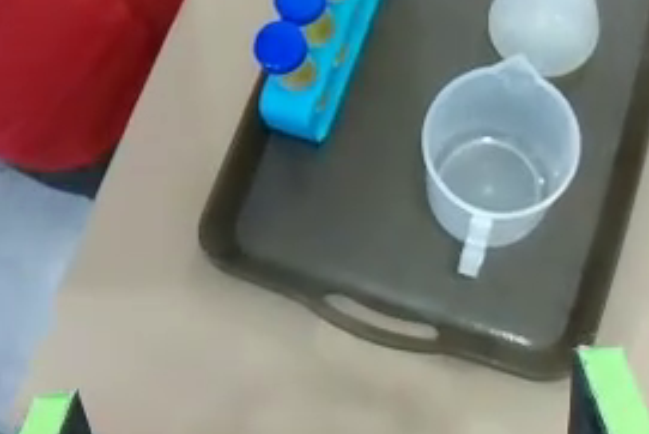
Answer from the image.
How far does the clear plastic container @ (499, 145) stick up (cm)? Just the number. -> 12
